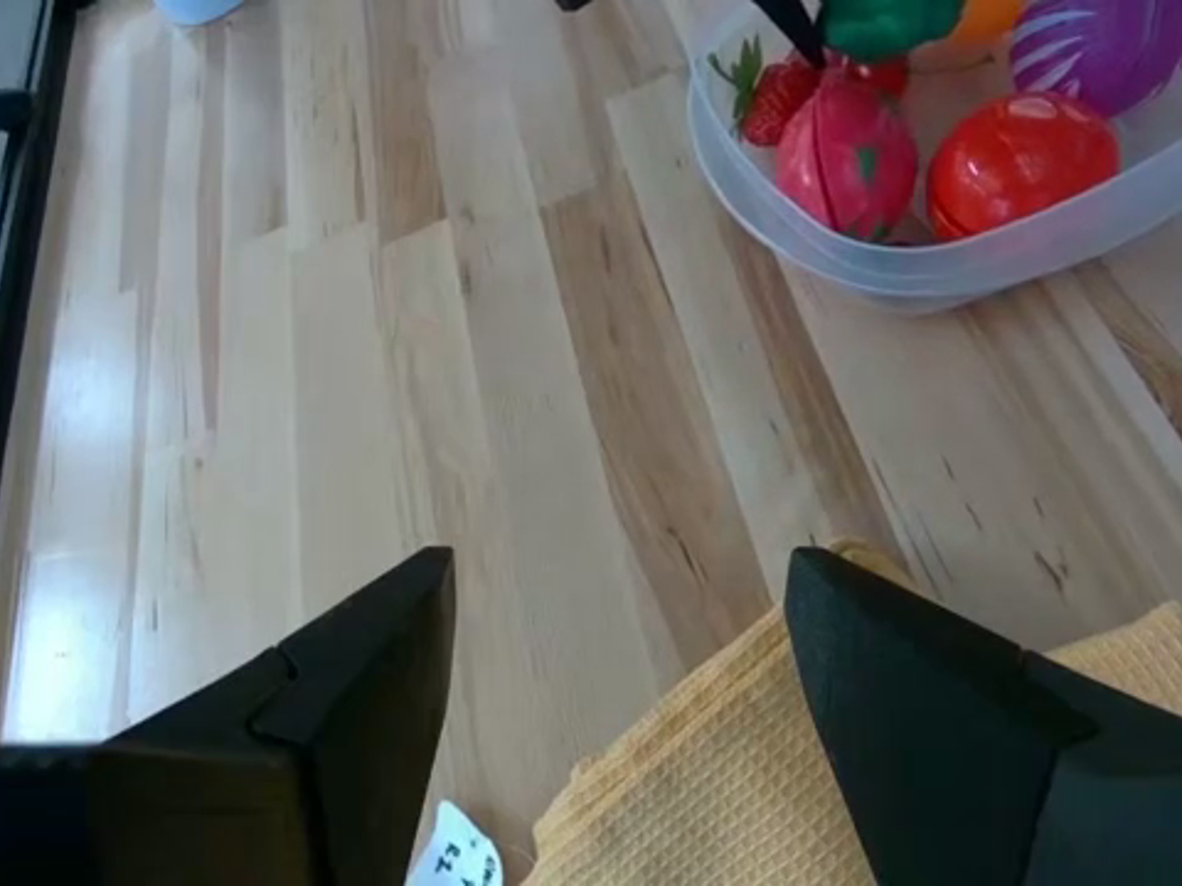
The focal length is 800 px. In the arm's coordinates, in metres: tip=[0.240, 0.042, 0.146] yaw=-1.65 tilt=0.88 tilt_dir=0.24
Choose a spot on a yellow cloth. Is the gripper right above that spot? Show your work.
Yellow cloth: at (703, 803)
Spot straight below the gripper: (768, 718)
Error right in the picture ≈ -0.021 m
Error up in the picture ≈ -0.020 m
Picture right, in the arm's axes = (cos(yaw), sin(yaw)) = (cos(-1.65), sin(-1.65)) = (-0.079, -0.997)
Picture up, in the arm's axes = (-sin(yaw), cos(yaw)) = (0.997, -0.079)
Move = error right · picture right + error up · picture up = -0.021 · (-0.079, -0.997) + (-0.020) · (0.997, -0.079) = (-0.018, 0.023) m
New position = tip + move = (0.240, 0.042) + (-0.018, 0.023) = (0.222, 0.065) m
Distance to move = √((-0.018)² + 0.023²) = 0.029 m
Lined up (within 0.02 m)? 0.029 ≥ 0.02, so no
